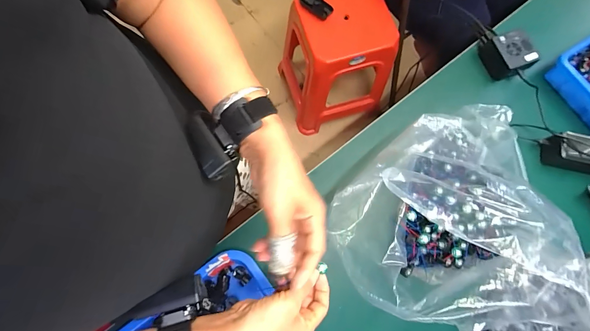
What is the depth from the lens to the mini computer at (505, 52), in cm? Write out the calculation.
Edges: (482, 63), (528, 39)
True size parallel to the image plane ≈ 10.5 cm
Size in the image = √((528 − 482)² + (63 − 39)²) = 52 px
Focal length ≈ 300 px
Distance from the camera = focal length × true size / size in the image = 300 × 10.5 / 52 = 60.6 cm
